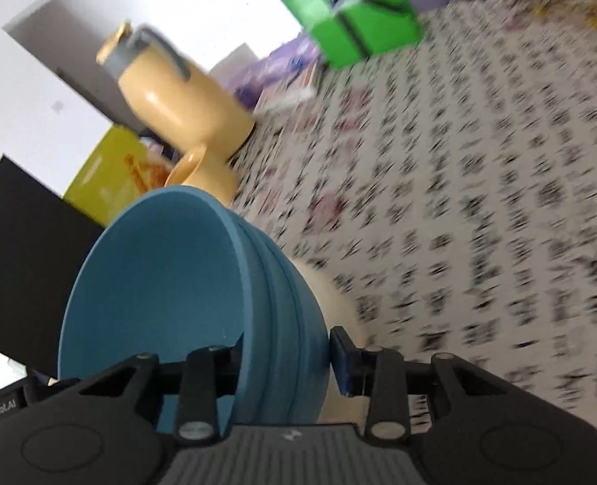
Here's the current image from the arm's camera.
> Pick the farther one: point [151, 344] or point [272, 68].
Point [272, 68]
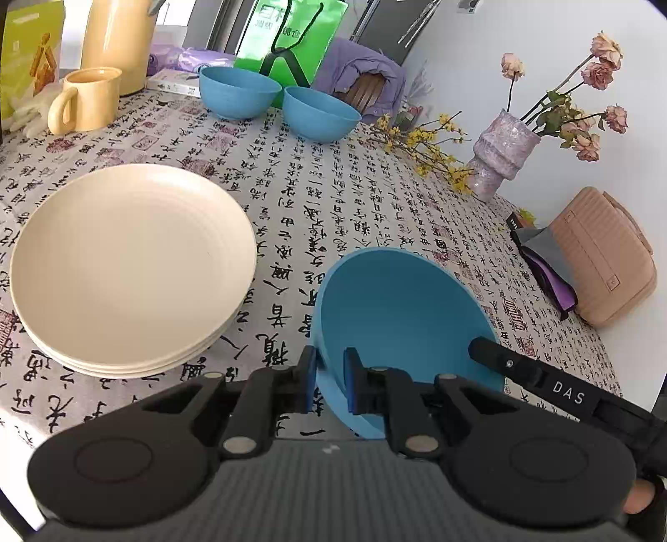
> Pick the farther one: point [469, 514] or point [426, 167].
Point [426, 167]
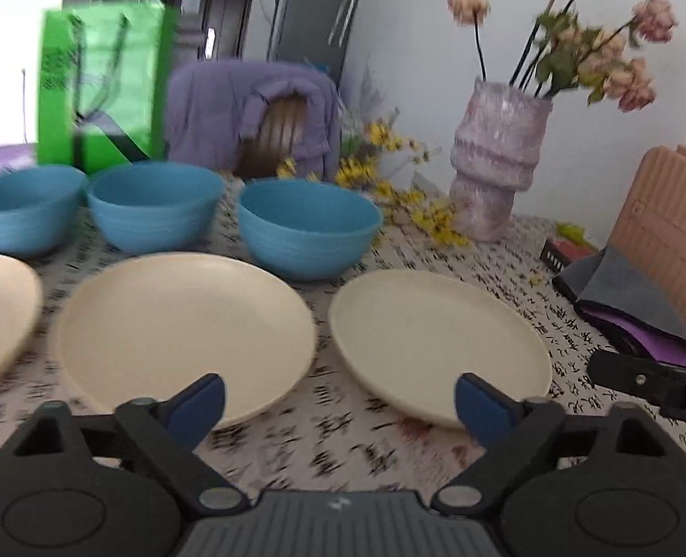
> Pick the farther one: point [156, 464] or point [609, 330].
Point [609, 330]
